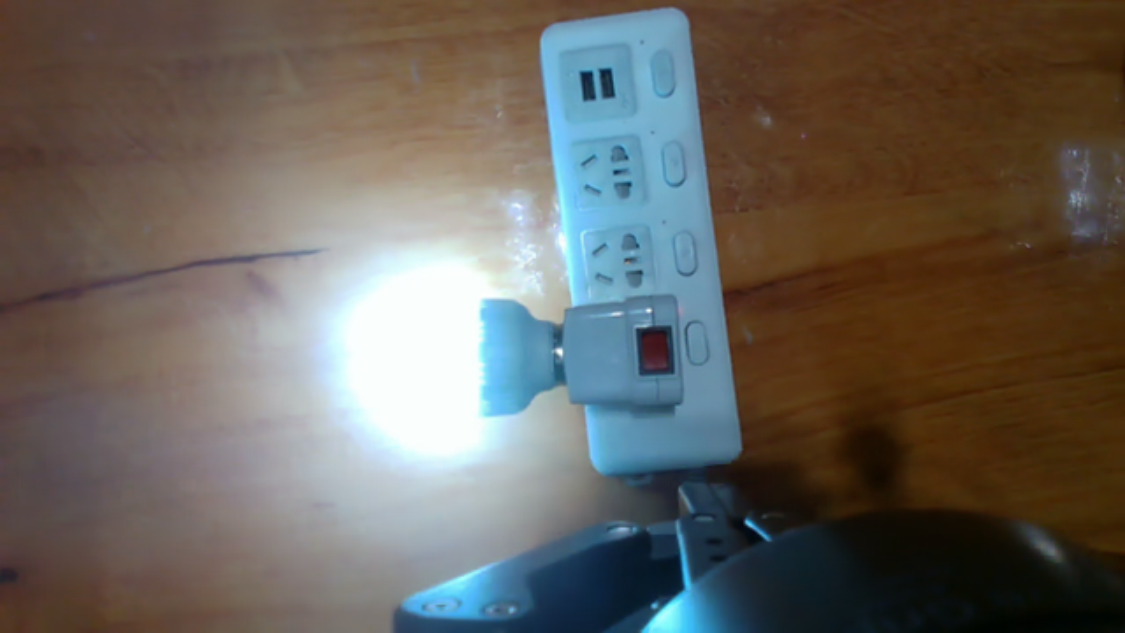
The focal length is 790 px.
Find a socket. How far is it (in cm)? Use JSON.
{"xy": [619, 266], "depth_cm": 36.9}
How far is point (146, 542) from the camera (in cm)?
40.4
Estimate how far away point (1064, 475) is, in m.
0.393
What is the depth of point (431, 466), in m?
0.401
